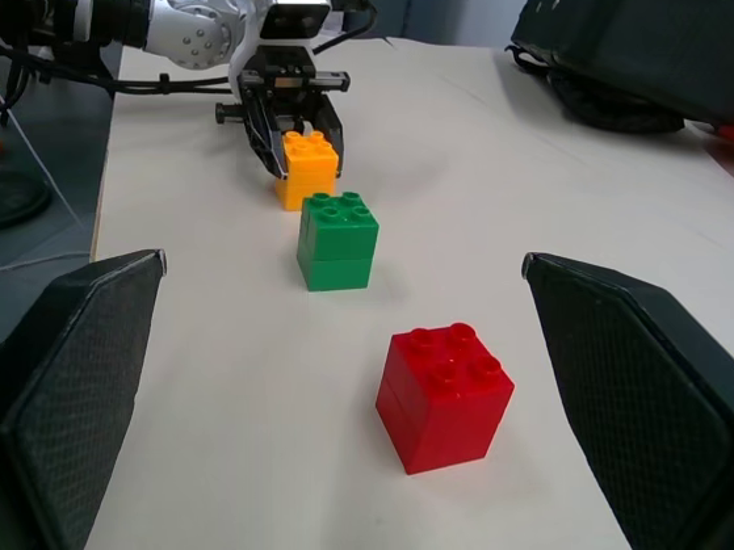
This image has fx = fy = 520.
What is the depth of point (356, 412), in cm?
19.7
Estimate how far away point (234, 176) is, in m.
0.354
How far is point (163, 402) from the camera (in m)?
0.190
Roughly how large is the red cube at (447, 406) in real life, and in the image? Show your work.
Real span ≈ 4.8 cm
Endpoints: (429, 328), (460, 462)
Span in the image = √((460 - 429)² + (462 - 328)²) = 138 px
